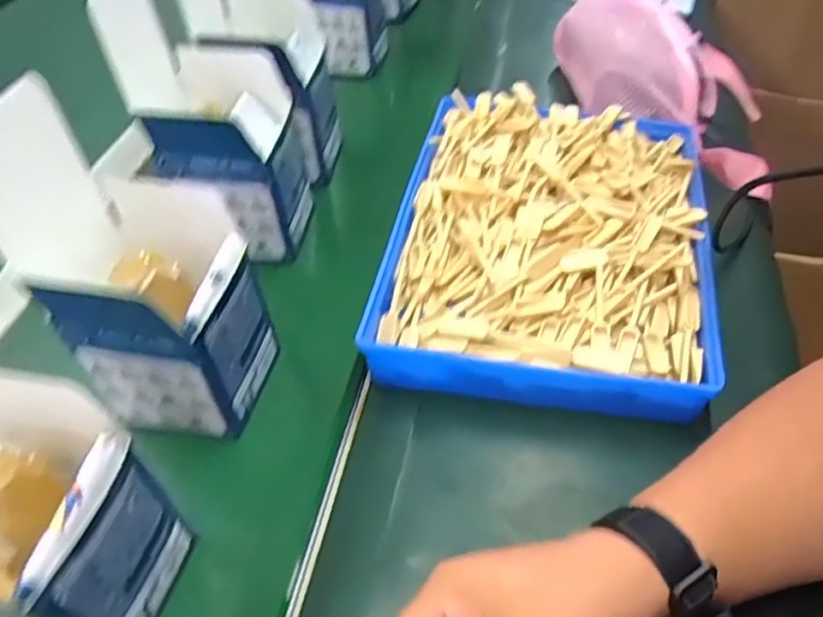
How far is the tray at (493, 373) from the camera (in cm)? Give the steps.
Opposite edges: (355, 336), (722, 336)
True size ≈ 28.3 cm
Apparent size = 722 − 355 = 367 px
Focal length ≈ 650 px
Distance from the camera = focal length × true size ÷ apparent size = 650 × 28.3 ÷ 367 = 50.1 cm
